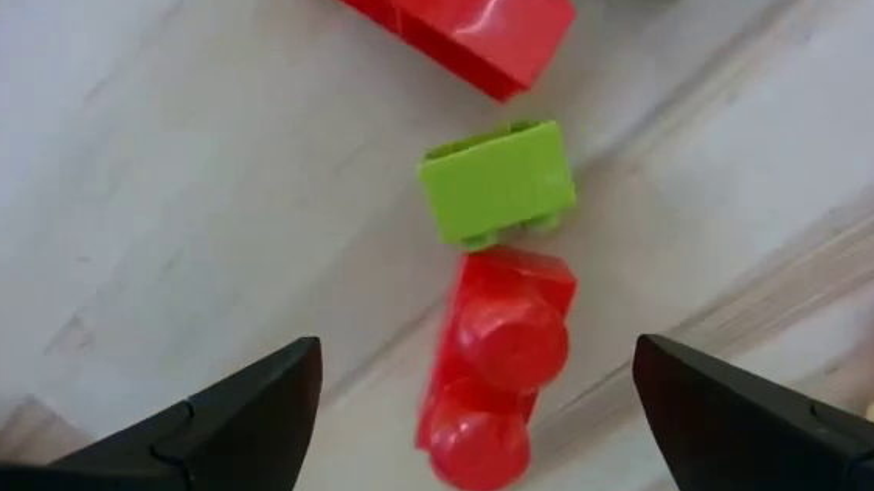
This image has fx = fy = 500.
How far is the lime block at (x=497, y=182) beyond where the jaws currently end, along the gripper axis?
1.4 cm
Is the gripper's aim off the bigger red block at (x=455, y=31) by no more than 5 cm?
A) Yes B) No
B
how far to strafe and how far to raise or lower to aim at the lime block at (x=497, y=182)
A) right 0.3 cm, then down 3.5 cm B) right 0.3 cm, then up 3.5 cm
B
